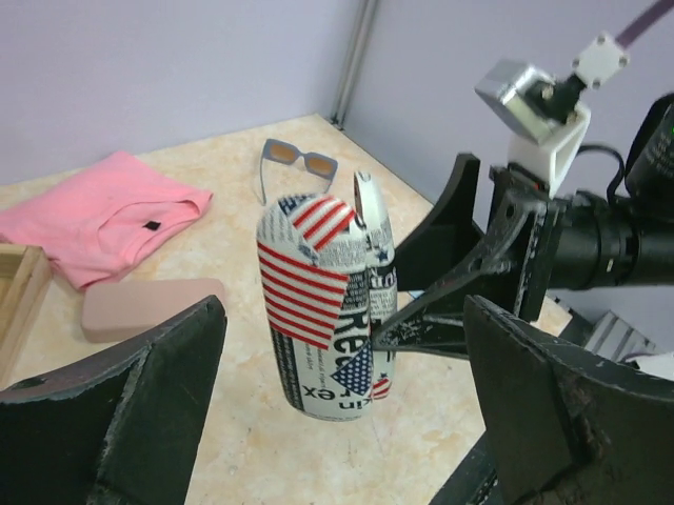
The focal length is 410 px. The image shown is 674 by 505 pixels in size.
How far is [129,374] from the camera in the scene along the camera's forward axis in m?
0.084

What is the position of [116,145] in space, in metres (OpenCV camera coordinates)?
(-0.383, -0.183, 0.692)

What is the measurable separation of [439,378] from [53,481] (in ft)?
1.814

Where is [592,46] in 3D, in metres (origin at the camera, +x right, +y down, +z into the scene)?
(0.119, -0.099, 0.194)

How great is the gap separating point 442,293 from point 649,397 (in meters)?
0.173

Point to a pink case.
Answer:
[149, 304]

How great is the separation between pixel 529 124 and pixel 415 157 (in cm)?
73.2

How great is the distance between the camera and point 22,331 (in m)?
0.452

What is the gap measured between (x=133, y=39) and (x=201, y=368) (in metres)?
0.648

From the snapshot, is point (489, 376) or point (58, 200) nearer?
point (489, 376)

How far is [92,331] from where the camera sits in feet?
1.524

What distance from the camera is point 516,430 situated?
0.337 feet

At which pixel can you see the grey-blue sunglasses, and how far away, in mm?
(321, 165), 801 mm

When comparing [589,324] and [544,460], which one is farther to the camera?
[589,324]

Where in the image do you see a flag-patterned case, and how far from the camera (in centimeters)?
(321, 304), 22.1 centimeters

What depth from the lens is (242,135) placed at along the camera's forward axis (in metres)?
0.846

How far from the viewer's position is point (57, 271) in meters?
0.520

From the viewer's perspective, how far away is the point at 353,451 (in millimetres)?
472

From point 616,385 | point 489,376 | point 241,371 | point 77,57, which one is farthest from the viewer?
point 77,57

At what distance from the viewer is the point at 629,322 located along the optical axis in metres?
0.738
